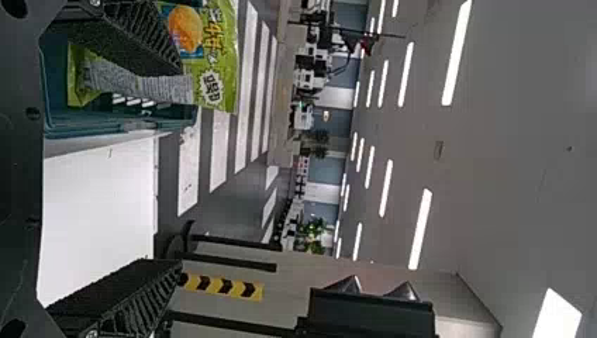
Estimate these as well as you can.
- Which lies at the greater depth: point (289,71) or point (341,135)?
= point (341,135)
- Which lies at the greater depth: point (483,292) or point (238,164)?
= point (238,164)
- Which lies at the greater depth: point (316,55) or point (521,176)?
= point (316,55)
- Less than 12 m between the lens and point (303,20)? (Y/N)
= Y
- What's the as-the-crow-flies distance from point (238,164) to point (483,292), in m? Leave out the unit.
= 3.25
